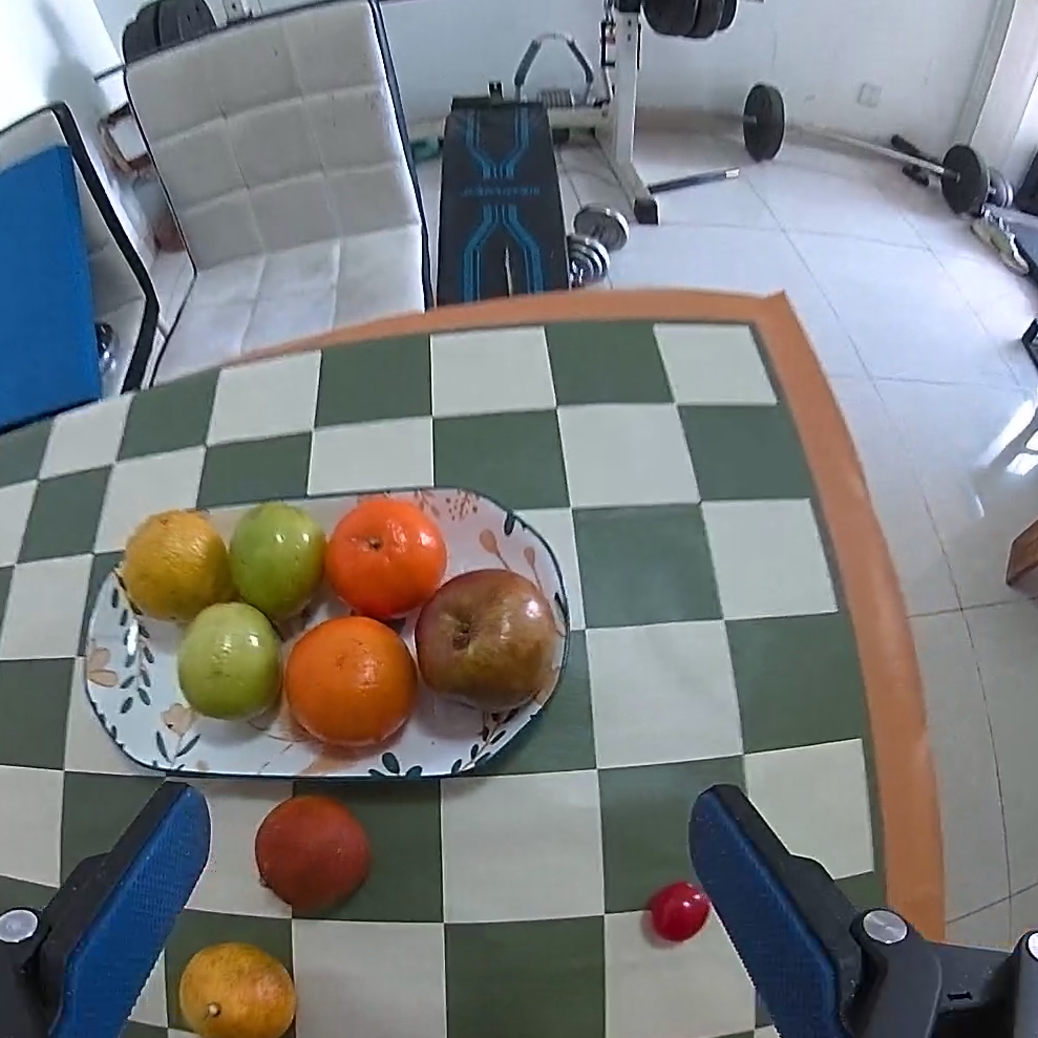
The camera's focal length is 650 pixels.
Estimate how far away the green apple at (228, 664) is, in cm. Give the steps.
Actual span ≈ 5.8 cm
Edges: (228, 602), (228, 718)
Span in the image = 718 − 602 = 116 px
Depth = focal length × actual span ÷ span in the image = 650 × 5.8 ÷ 116 = 32.5 cm
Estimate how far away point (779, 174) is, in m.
1.578
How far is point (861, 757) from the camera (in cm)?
30.1
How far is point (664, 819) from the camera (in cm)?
30.6
